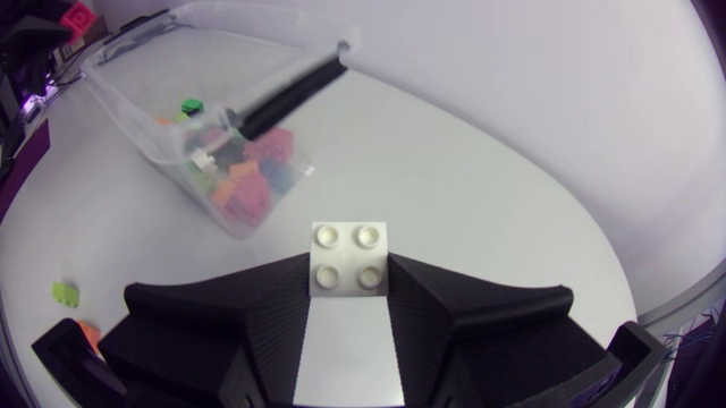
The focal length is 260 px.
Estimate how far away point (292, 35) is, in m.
0.22
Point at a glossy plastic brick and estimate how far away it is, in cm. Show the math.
Location: (348, 244)
Edges: (348, 222), (348, 296)
Span in pixels = 296 - 222 = 74 px
Actual span ≈ 2.8 cm
Depth = focal length * actual span / span in pixels = 260 * 2.8 / 74 = 9.8 cm
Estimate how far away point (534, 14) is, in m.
0.25
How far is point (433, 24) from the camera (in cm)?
35.4
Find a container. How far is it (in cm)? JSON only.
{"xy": [185, 75], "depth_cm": 42.3}
